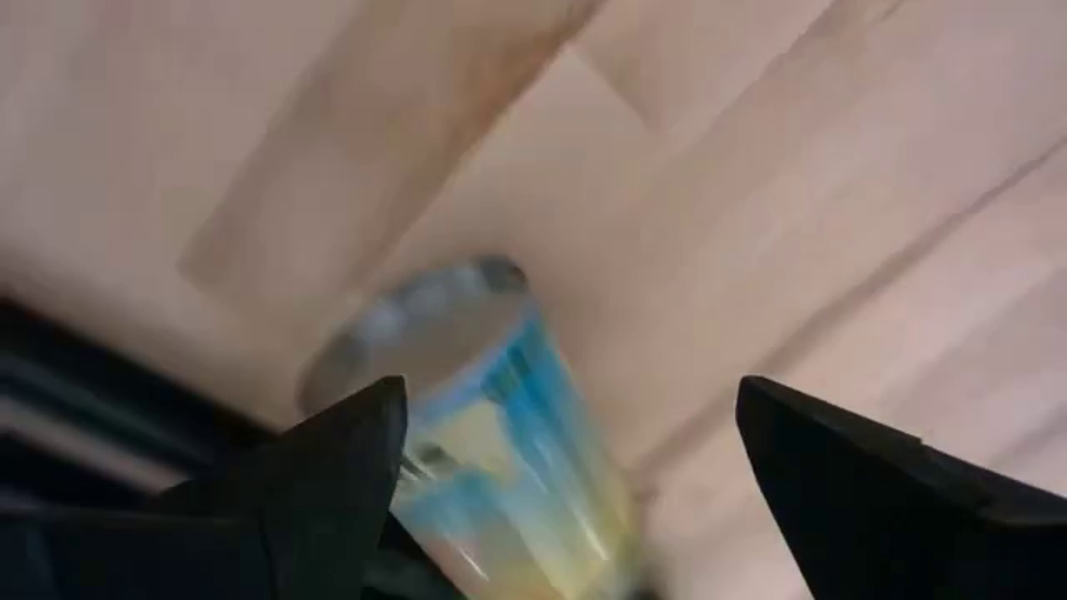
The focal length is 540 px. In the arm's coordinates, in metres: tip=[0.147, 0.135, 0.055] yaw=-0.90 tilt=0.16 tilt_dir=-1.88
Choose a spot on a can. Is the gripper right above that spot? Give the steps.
Can: at (475, 415)
Going straight down, the gripper lands at: (540, 254)
Gap right in the picture ≈ -0.022 m
Gap up in the picture ≈ -0.020 m
Picture right, in the arm's axes = (cos(yaw), sin(yaw)) = (cos(-0.90), sin(-0.90)) = (0.622, -0.783)
Picture up, in the arm's axes = (-sin(yaw), cos(yaw)) = (0.783, 0.622)
Move = gap right · picture right + gap up · picture up = -0.022 · (0.622, -0.783) + (-0.020) · (0.783, 0.622) = (-0.029, 0.005) m
New position = tip + move = (0.147, 0.135) + (-0.029, 0.005) = (0.118, 0.140) m
Length of the move = √((-0.029)² + 0.005²) = 0.029 m
Lined up (within 0.02 m)? 0.029 ≥ 0.02, so no
